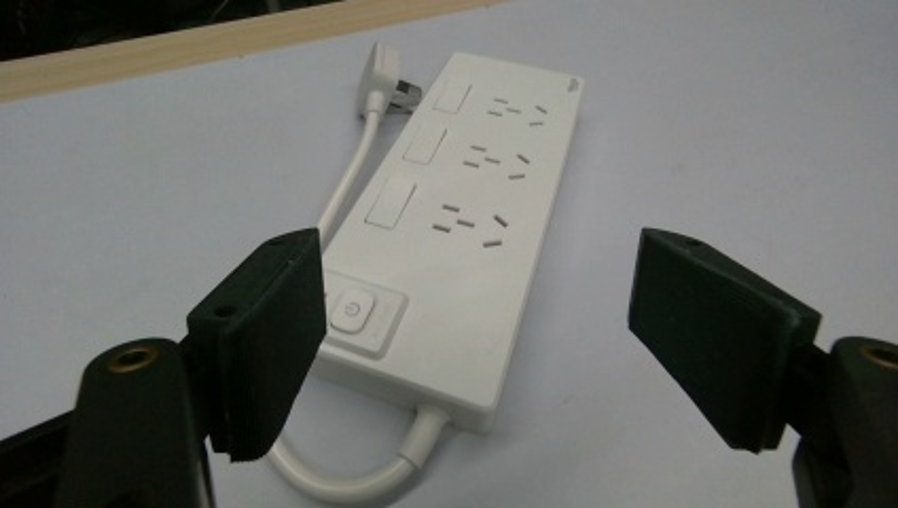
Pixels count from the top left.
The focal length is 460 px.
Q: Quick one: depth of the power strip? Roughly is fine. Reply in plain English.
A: Relative to the camera, the power strip sits at a depth of 194 mm.
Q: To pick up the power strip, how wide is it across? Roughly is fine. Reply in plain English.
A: From the image, the width of the power strip is estimated at 85 mm.
